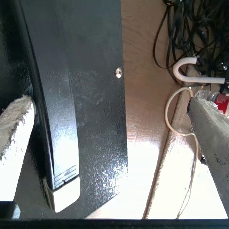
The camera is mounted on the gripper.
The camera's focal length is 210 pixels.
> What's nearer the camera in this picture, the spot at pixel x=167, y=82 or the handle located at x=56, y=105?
the handle located at x=56, y=105
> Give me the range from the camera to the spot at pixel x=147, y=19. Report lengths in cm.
41.9 centimeters
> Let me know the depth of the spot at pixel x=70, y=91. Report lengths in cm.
12.8 centimeters
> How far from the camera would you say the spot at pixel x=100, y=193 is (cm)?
19.8 centimeters
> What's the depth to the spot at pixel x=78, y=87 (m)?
0.154 meters
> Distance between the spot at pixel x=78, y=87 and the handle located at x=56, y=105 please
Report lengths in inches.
1.5 inches
